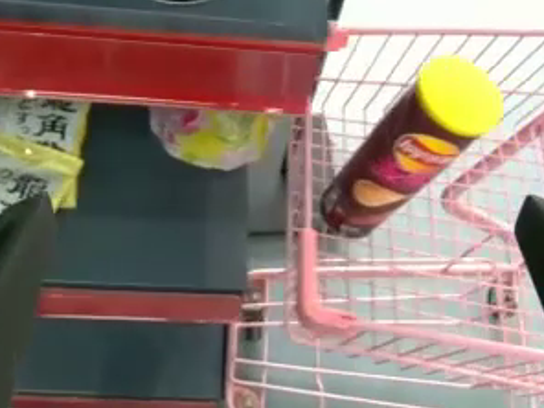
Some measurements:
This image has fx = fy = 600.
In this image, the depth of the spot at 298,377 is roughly 43 inches.
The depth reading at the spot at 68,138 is 27 inches.
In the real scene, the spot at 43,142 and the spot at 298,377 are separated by 25 inches, point to point.
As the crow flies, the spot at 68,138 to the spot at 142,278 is 7 inches.
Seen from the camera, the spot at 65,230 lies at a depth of 26 inches.
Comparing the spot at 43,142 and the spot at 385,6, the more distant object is the spot at 385,6.
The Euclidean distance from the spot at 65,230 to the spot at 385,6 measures 50 inches.
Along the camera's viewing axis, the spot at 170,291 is 25 inches out.
